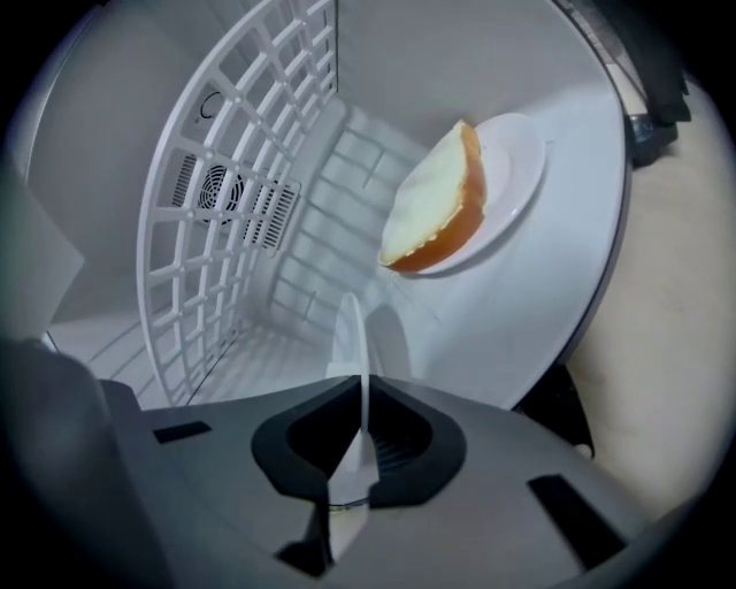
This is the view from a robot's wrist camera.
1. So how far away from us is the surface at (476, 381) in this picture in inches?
2.7
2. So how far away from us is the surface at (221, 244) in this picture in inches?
7.8
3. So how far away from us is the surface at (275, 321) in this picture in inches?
9.9
